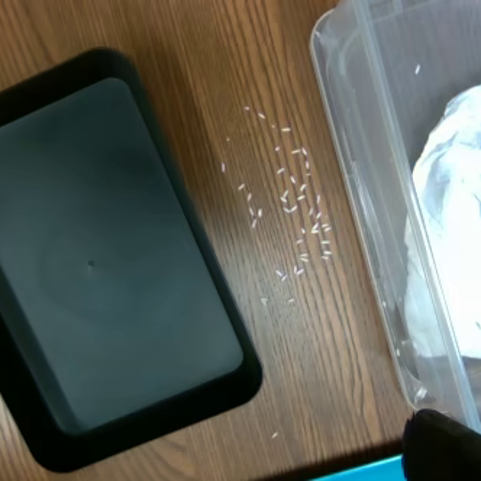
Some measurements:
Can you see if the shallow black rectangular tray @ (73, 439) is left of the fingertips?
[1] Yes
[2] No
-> 1
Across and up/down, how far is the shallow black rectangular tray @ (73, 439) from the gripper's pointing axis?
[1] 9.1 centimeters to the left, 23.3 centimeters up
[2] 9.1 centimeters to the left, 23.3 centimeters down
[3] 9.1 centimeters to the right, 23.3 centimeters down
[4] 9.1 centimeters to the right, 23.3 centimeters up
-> 2
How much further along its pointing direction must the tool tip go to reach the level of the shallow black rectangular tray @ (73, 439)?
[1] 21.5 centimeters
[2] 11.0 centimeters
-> 1
